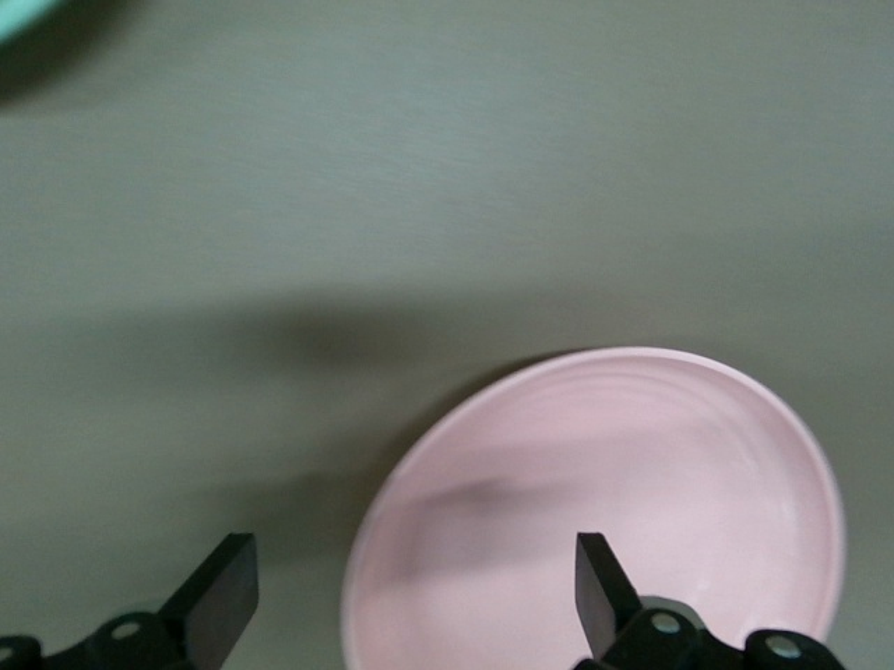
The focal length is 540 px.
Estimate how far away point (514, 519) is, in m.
0.214
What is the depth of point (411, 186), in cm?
18.6
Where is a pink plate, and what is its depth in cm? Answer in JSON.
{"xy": [660, 450], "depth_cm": 21.6}
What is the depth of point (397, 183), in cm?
18.5
